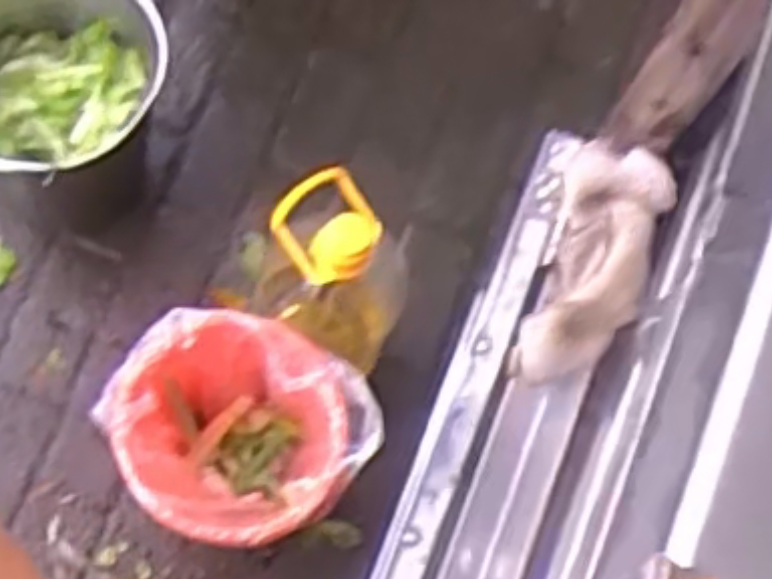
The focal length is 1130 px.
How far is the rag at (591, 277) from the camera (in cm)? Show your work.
Endpoints: (631, 148), (562, 376)
Real size ≈ 16.8 cm
Size in the image = √((631 - 562)² + (376 - 148)²) = 238 px
Depth = focal length × real size / size in the image = 1130 × 16.8 / 238 = 79.8 cm
